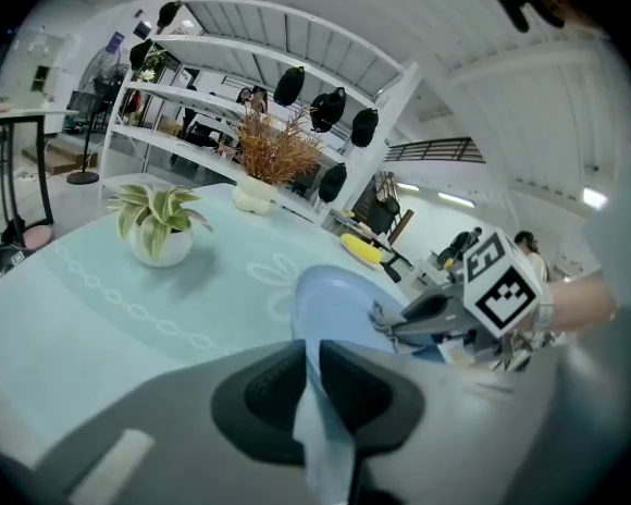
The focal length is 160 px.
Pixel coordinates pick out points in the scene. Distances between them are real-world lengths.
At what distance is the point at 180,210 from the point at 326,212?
1095mm

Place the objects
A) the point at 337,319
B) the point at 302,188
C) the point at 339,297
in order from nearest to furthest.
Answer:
the point at 337,319, the point at 339,297, the point at 302,188

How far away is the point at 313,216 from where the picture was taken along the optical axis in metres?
1.157

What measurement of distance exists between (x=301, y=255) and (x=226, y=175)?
979 mm

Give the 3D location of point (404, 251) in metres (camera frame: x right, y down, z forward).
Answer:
(2.839, -0.031, 4.903)

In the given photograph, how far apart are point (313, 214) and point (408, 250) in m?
4.670

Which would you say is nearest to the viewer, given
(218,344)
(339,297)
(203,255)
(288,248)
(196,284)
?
(218,344)

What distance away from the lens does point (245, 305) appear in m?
0.155

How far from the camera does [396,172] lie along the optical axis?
16.931 ft

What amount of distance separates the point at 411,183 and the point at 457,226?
233.0 centimetres

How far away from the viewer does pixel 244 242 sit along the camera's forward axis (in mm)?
256

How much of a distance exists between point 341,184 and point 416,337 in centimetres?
98.1

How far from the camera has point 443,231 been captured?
13.020 ft

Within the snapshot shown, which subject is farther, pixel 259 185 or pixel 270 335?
pixel 259 185

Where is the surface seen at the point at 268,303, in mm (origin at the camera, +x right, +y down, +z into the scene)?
(-53, 57, 175)

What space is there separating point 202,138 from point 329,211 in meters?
2.317

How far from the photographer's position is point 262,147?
30.3 centimetres

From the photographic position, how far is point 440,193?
430.6 centimetres

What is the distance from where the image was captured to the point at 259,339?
132 mm

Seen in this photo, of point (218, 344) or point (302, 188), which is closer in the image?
point (218, 344)

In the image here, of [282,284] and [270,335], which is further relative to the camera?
[282,284]

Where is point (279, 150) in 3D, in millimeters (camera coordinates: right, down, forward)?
(-76, -217, 312)

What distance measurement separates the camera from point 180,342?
0.090 m
